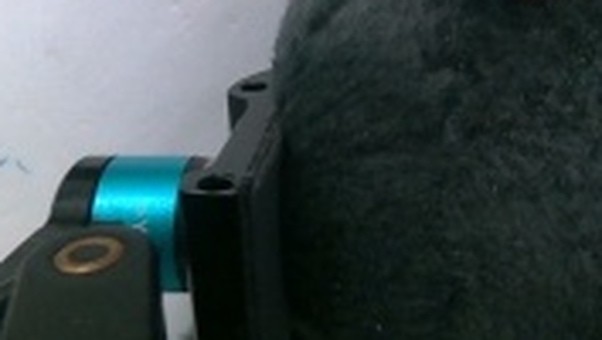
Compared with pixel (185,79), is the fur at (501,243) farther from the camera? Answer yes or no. no
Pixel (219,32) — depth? about 0.133 m
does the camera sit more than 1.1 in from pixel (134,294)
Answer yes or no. yes
